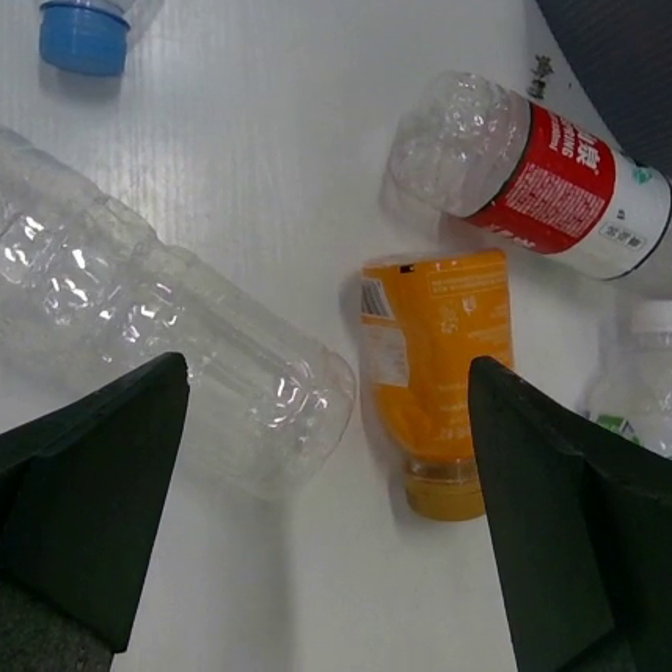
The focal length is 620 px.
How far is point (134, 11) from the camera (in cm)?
26.9
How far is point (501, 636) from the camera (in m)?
0.31
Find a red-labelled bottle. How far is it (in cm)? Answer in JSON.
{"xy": [555, 186], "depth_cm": 27.6}
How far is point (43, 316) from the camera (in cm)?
24.2
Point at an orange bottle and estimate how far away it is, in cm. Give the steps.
Position in the image: (435, 372)
Edge pixels: (433, 257), (443, 521)
Apparent span = √((443 - 433)² + (521 - 257)²) = 264 px
Physical span ≈ 11.5 cm
Depth = focal length × physical span / apparent span = 620 × 11.5 / 264 = 27.0 cm
